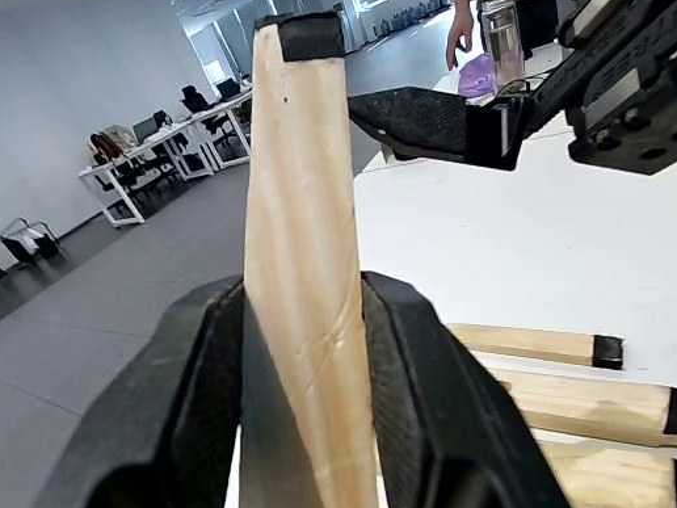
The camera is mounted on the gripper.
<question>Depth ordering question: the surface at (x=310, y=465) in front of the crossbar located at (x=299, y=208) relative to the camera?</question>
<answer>yep</answer>
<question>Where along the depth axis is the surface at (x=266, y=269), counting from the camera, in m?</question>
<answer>0.095 m</answer>
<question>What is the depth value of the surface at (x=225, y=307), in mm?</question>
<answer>78 mm</answer>
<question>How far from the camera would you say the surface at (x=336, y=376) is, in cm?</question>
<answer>8.2 cm</answer>
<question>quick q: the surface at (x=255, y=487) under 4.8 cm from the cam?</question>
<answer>nope</answer>
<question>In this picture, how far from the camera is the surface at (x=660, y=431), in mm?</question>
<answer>244 mm</answer>
